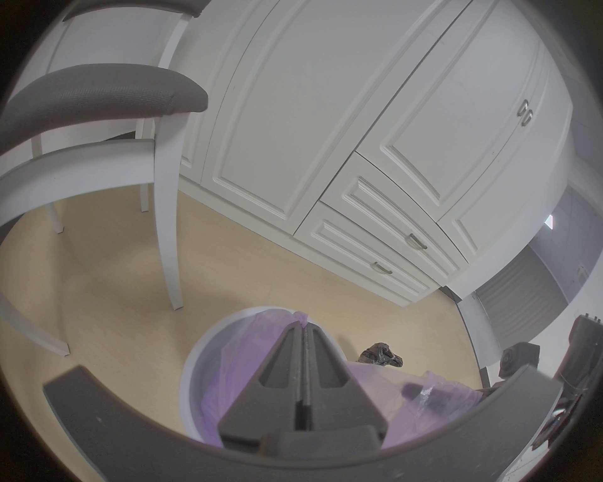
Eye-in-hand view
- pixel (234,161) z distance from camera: 46.6 cm
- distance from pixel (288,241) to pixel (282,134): 38.7 cm
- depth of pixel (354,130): 36.9 cm
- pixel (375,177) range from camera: 43.5 cm
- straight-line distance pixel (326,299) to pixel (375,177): 46.1 cm
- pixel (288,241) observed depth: 64.5 cm
